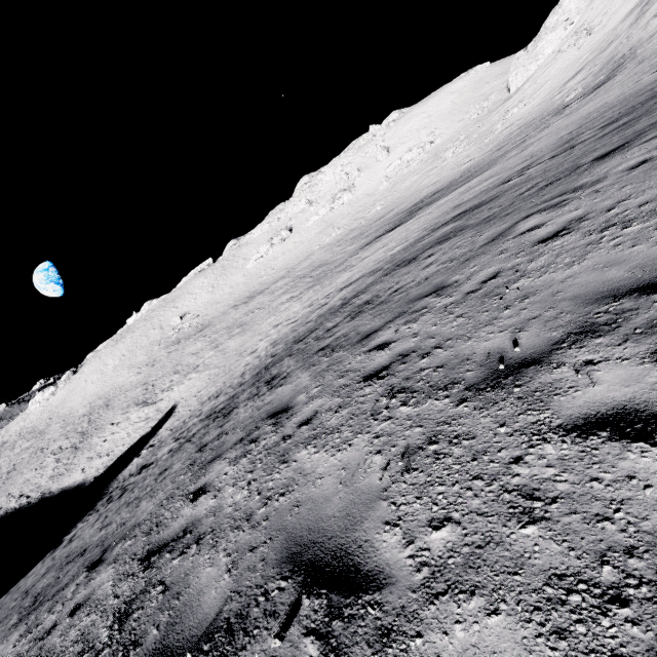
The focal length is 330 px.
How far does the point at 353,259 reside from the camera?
27.8 meters

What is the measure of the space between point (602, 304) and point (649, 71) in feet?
92.1

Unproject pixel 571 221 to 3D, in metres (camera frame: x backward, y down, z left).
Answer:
(-6.04, -1.97, -4.46)

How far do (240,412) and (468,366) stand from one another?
7313mm

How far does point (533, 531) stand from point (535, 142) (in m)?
28.3

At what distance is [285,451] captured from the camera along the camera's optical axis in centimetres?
488

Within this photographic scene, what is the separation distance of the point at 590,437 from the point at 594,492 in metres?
0.44

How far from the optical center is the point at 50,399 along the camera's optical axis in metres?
72.6

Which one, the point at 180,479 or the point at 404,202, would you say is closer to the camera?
the point at 180,479

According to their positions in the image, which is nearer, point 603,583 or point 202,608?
point 603,583

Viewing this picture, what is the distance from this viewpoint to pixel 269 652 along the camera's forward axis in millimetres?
2275

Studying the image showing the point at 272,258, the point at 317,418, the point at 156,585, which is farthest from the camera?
the point at 272,258

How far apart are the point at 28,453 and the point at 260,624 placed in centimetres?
6682

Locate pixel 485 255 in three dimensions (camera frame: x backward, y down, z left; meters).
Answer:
(-7.24, -1.62, -3.45)

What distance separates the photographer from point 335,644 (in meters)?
2.08

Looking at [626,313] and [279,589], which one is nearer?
[279,589]

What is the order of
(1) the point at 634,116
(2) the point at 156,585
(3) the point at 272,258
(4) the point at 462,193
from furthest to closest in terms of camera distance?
(3) the point at 272,258
(4) the point at 462,193
(1) the point at 634,116
(2) the point at 156,585

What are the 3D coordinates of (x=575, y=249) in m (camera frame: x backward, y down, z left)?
(-5.01, -1.20, -3.76)

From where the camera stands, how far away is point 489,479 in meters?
2.47

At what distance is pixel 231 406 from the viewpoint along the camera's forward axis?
11695 millimetres

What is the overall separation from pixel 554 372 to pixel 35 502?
138 feet

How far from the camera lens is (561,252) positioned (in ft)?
17.1

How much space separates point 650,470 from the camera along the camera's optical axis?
196 centimetres
